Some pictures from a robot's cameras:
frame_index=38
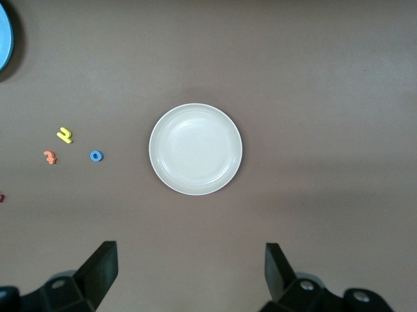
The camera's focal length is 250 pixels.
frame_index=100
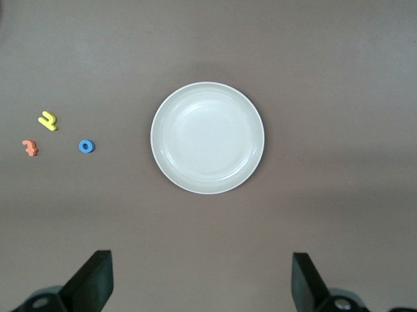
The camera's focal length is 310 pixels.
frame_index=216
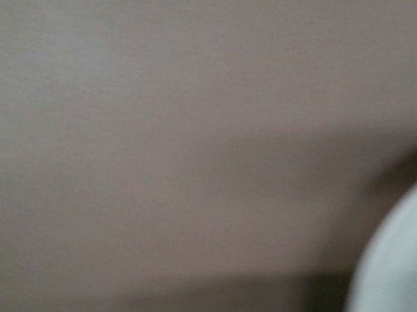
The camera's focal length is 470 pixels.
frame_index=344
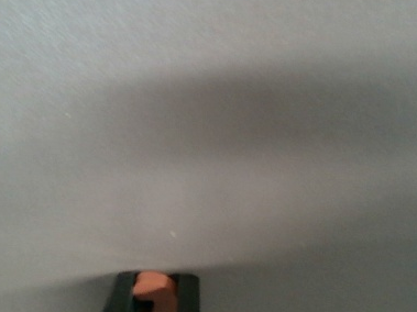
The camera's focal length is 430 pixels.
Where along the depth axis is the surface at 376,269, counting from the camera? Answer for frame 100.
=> 58.2 centimeters
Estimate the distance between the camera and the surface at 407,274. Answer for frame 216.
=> 21.2 centimeters
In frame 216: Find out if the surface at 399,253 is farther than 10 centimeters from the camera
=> yes
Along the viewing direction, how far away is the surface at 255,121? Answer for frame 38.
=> 54.6 centimeters
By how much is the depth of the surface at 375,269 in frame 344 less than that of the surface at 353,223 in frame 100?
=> 40.8 centimeters
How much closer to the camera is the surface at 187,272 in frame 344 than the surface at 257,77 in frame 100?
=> 37.1 centimeters
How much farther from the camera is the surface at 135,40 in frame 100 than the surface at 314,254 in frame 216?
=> 30.9 centimeters
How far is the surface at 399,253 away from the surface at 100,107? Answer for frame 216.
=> 15.7 centimeters
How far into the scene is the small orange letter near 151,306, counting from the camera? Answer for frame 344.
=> 15.3 centimeters
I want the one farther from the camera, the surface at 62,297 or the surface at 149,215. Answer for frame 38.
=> the surface at 149,215
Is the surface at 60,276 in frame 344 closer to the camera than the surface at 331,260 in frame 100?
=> yes
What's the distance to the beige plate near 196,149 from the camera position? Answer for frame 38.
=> 55.5 centimeters
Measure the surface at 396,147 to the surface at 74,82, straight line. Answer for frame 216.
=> 15.6 centimeters
